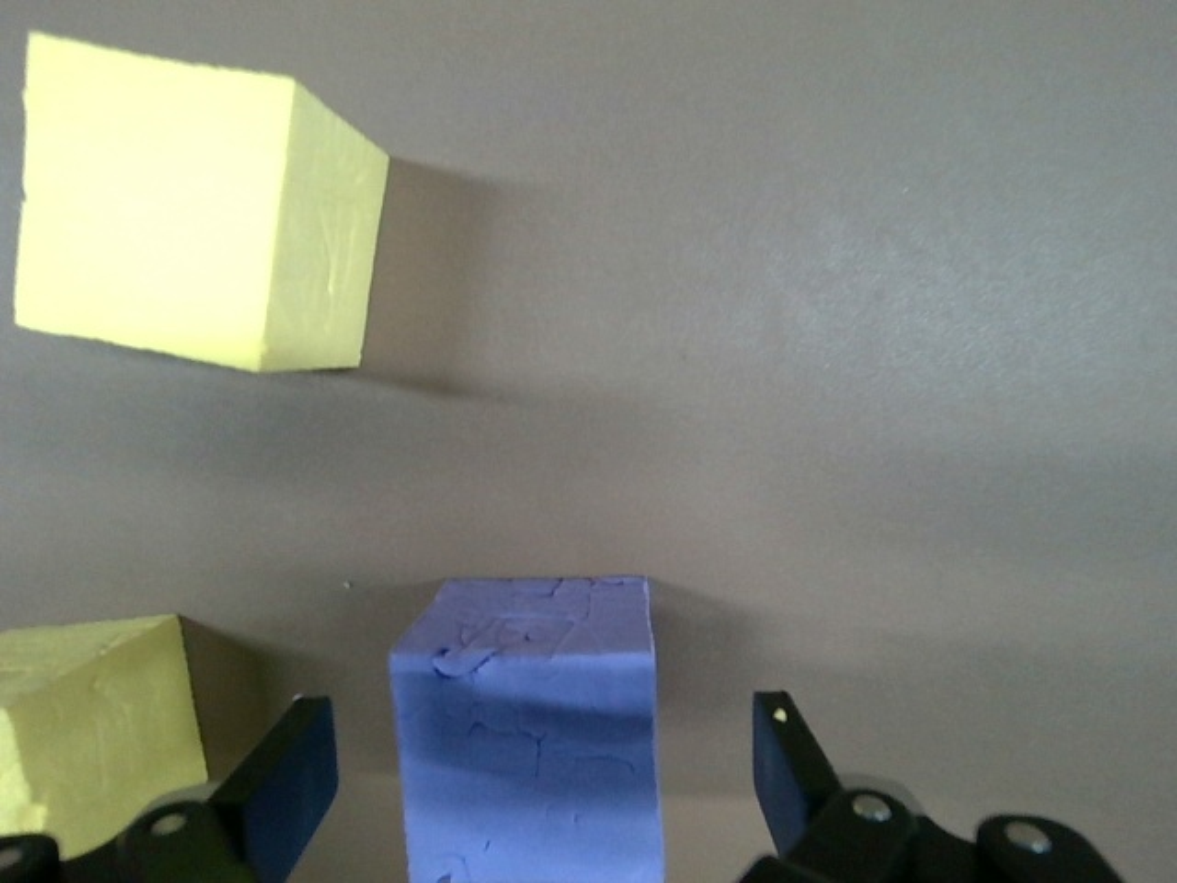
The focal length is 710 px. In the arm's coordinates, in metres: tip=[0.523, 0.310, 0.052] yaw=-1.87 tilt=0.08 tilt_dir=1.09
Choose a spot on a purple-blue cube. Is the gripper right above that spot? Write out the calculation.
Purple-blue cube: pixel (528, 718)
Spot straight below the gripper: (546, 703)
Offset right in the picture ≈ -0.004 m
Offset up in the picture ≈ -0.001 m
Picture right, in the arm's axes = (cos(yaw), sin(yaw)) = (cos(-1.87), sin(-1.87)) = (-0.295, -0.956)
Picture up, in the arm's axes = (-sin(yaw), cos(yaw)) = (0.956, -0.295)
Move = offset right × picture right + offset up × picture up = -0.004 × (-0.295, -0.956) + (-0.001) × (0.956, -0.295) = (0.000, 0.004) m
Goal = tip + move = (0.523, 0.310) + (0.000, 0.004) = (0.523, 0.314) m
Distance to move = √(0.000² + 0.004²) = 0.004 m
Lined up (within 0.02 m)? 0.004 < 0.02, so yes
